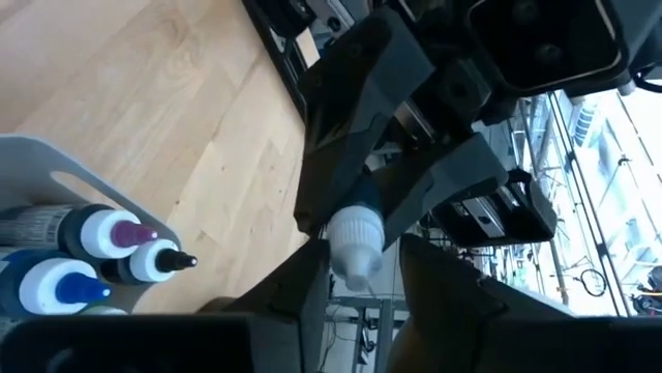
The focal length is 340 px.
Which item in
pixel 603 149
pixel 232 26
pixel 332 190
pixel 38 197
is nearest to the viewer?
pixel 332 190

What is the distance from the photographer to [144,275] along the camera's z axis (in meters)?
0.204

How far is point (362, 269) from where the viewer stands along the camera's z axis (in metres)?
0.095

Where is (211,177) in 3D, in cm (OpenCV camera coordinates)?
(-14.4, -1.3, 39.7)

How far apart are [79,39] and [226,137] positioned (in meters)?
0.183

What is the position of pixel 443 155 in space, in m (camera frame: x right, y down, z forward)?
(0.045, -0.013, 0.136)

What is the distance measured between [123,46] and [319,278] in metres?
0.323

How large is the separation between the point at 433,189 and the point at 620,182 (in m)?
4.219

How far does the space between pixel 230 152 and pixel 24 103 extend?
0.218 metres

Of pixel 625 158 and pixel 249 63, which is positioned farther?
pixel 625 158

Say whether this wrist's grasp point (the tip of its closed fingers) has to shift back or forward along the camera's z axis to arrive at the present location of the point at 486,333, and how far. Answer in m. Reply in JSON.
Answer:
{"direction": "back", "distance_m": 0.052}

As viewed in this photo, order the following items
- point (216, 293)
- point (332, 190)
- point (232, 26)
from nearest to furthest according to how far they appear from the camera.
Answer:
1. point (332, 190)
2. point (216, 293)
3. point (232, 26)

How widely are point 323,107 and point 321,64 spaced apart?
0.66 inches

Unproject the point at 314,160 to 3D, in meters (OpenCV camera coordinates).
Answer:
(-0.006, -0.010, 0.120)

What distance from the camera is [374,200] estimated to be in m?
0.113

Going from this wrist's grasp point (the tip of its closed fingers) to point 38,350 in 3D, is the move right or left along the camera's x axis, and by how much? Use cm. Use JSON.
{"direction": "left", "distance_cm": 4.3}

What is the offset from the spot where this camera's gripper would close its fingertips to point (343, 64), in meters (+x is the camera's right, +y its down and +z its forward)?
(-0.006, -0.066, 0.019)

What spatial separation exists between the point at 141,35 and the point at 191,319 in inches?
14.23

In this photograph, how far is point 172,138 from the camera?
34.4 centimetres

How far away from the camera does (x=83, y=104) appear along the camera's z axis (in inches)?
10.35

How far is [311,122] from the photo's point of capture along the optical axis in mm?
137

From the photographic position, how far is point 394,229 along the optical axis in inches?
4.77

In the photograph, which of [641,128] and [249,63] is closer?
[249,63]

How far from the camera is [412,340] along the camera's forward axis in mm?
286

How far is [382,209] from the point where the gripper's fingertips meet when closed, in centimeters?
1.5

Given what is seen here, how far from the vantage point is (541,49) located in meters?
0.128

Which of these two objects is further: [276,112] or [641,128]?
[641,128]
